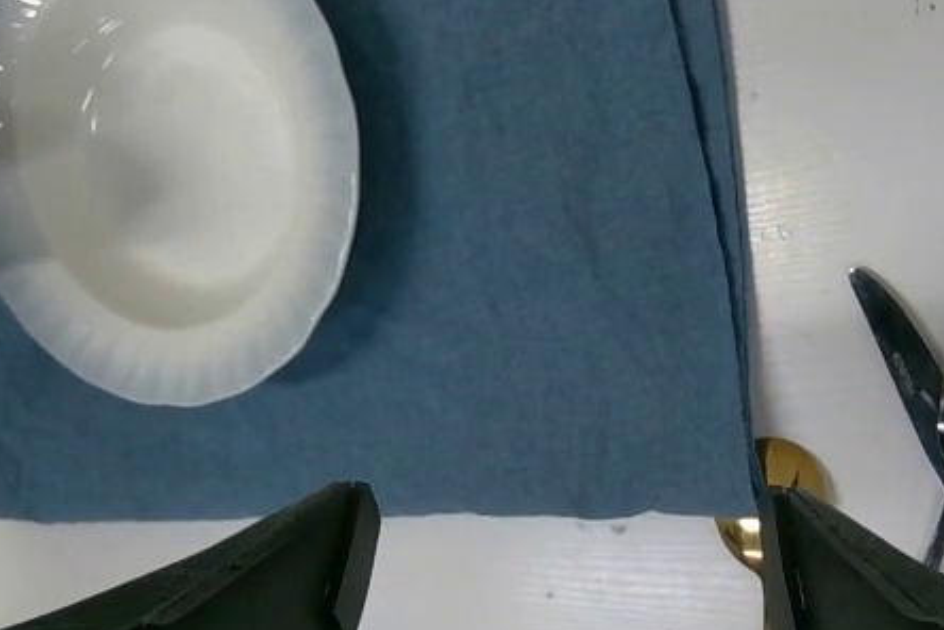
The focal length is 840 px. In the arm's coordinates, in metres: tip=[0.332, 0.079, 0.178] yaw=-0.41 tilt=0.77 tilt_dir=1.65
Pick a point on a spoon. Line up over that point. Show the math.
Spoon: pixel (787, 467)
Where the gripper would land: (774, 363)
Gap right in the picture ≈ 0.006 m
Gap up in the picture ≈ -0.037 m
Picture right, in the arm's axes = (cos(yaw), sin(yaw)) = (cos(-0.41), sin(-0.41)) = (0.917, -0.399)
Picture up, in the arm's axes = (-sin(yaw), cos(yaw)) = (0.399, 0.917)
Move = gap right × picture right + gap up × picture up = 0.006 × (0.917, -0.399) + (-0.037) × (0.399, 0.917) = (-0.009, -0.036) m
Target = tip + move = (0.332, 0.079) + (-0.009, -0.036) = (0.323, 0.043) m
Distance to move = √((-0.009)² + (-0.036)²) = 0.037 m
Already lined up (within 0.02 m)? 0.037 ≥ 0.02, so no
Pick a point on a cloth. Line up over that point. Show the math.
Cloth: pixel (528, 350)
Where the gripper would land: (774, 363)
Gap right in the picture ≈ -0.095 m
Gap up in the picture ≈ -0.001 m
Picture right, in the arm's axes = (cos(yaw), sin(yaw)) = (cos(-0.41), sin(-0.41)) = (0.917, -0.399)
Picture up, in the arm's axes = (-sin(yaw), cos(yaw)) = (0.399, 0.917)
Move = gap right × picture right + gap up × picture up = -0.095 × (0.917, -0.399) + (-0.001) × (0.399, 0.917) = (-0.088, 0.037) m
Target = tip + move = (0.332, 0.079) + (-0.088, 0.037) = (0.244, 0.116) m
Distance to move = √((-0.088)² + 0.037²) = 0.095 m
Already lined up (within 0.02 m)? 0.095 ≥ 0.02, so no
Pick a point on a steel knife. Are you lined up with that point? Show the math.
Steel knife: pixel (911, 360)
Where the gripper would land: (774, 363)
Gap right in the picture ≈ 0.045 m
Gap up in the picture ≈ 0.004 m
Picture right, in the arm's axes = (cos(yaw), sin(yaw)) = (cos(-0.41), sin(-0.41)) = (0.917, -0.399)
Picture up, in the arm's axes = (-sin(yaw), cos(yaw)) = (0.399, 0.917)
Move = gap right × picture right + gap up × picture up = 0.045 × (0.917, -0.399) + 0.004 × (0.399, 0.917) = (0.043, -0.014) m
Target = tip + move = (0.332, 0.079) + (0.043, -0.014) = (0.375, 0.065) m
Distance to move = √(0.043² + (-0.014)²) = 0.045 m
Lined up (within 0.02 m)? 0.045 ≥ 0.02, so no
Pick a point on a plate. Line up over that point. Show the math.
Plate: pixel (149, 109)
Where the gripper would land: (774, 363)
Gap right in the picture ≈ -0.277 m
Gap up in the picture ≈ 0.098 m
Picture right, in the arm's axes = (cos(yaw), sin(yaw)) = (cos(-0.41), sin(-0.41)) = (0.917, -0.399)
Picture up, in the arm's axes = (-sin(yaw), cos(yaw)) = (0.399, 0.917)
Move = gap right × picture right + gap up × picture up = -0.277 × (0.917, -0.399) + 0.098 × (0.399, 0.917) = (-0.215, 0.200) m
Target = tip + move = (0.332, 0.079) + (-0.215, 0.200) = (0.117, 0.279) m
Distance to move = √((-0.215)² + 0.200²) = 0.294 m
Already lined up (within 0.02 m)? 0.294 ≥ 0.02, so no
